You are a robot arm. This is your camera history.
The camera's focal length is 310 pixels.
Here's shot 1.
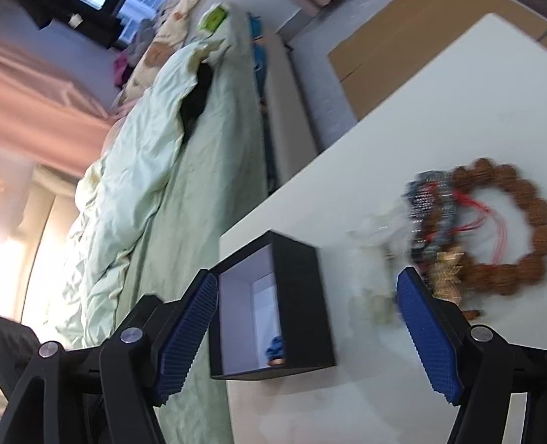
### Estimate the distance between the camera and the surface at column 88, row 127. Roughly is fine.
187cm

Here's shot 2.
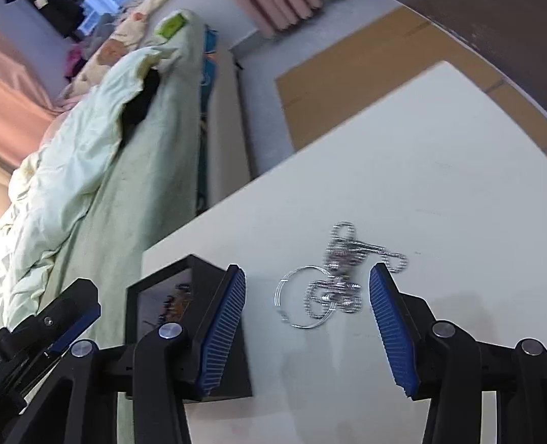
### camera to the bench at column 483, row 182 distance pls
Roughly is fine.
19cm

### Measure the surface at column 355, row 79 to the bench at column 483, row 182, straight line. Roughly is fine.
96cm

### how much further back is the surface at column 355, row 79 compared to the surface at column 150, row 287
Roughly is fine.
71cm

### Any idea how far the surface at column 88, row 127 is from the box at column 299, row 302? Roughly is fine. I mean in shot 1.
223cm

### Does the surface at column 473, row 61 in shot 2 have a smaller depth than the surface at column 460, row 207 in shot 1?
no

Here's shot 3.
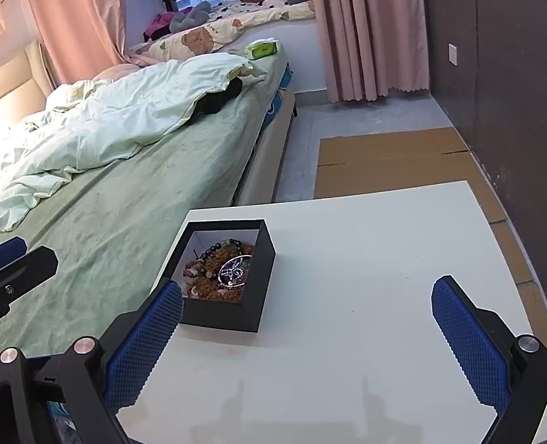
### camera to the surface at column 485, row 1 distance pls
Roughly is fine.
65cm

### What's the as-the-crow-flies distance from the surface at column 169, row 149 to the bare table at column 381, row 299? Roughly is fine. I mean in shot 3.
65cm

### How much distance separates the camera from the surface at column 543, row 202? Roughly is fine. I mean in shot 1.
13cm

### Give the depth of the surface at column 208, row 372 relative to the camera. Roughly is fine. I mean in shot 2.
8cm

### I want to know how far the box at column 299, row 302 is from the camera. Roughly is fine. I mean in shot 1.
25cm

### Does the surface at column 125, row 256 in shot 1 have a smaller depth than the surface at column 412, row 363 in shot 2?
no

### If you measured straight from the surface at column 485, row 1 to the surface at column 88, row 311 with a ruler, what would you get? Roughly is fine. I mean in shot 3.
132cm

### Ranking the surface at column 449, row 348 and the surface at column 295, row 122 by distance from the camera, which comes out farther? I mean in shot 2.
the surface at column 295, row 122

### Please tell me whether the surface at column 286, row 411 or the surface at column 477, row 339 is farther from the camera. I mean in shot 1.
the surface at column 286, row 411

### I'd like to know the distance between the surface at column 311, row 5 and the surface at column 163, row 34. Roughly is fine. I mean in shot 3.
130cm

